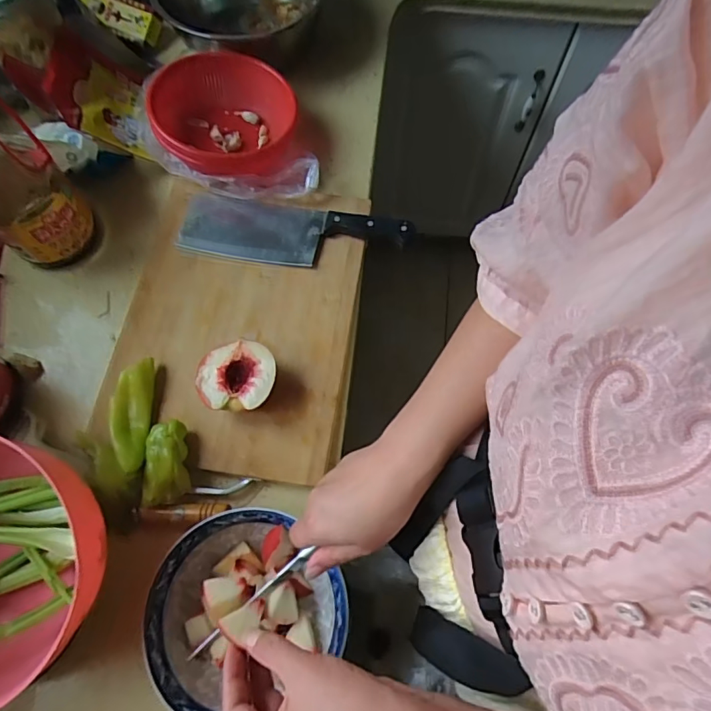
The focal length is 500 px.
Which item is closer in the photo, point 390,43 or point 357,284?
point 357,284

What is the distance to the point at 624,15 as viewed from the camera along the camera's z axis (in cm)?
69.2

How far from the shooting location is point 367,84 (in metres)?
0.650

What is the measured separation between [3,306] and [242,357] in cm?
29.6

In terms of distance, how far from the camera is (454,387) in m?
0.352

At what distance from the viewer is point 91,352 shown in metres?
0.556

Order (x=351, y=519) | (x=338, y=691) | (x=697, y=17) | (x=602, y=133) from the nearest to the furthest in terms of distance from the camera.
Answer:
(x=697, y=17) < (x=602, y=133) < (x=338, y=691) < (x=351, y=519)

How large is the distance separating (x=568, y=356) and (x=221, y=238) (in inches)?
18.99

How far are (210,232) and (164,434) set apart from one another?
0.806ft

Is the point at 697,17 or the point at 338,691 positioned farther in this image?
the point at 338,691

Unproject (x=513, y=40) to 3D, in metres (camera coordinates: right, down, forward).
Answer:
(0.248, -0.492, 0.778)

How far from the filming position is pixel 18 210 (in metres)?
0.496

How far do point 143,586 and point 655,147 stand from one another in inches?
20.45

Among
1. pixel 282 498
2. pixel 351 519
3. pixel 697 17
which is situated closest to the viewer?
pixel 697 17

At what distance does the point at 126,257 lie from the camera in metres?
0.575

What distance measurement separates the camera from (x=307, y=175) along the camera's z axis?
574 mm

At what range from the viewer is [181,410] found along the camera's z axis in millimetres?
522

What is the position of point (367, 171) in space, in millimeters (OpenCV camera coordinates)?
(16, -233, 627)

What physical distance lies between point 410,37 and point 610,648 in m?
0.814

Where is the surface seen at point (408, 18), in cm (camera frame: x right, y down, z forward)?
(7.7, -49.2, 72.7)

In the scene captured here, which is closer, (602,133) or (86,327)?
(602,133)

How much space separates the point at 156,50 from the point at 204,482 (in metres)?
0.558

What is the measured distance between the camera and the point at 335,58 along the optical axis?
2.436 ft
